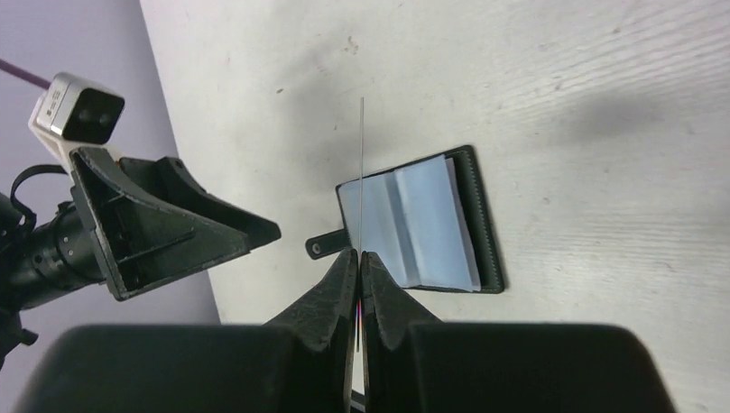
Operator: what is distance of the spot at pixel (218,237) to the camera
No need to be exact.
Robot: Around 25 centimetres.
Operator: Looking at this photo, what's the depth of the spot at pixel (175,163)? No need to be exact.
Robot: Around 33 centimetres.
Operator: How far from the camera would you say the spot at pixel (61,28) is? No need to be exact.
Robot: Around 66 centimetres.
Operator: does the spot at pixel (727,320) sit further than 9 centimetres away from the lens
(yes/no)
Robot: Yes.
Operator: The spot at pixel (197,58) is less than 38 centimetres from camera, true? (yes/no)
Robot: No.
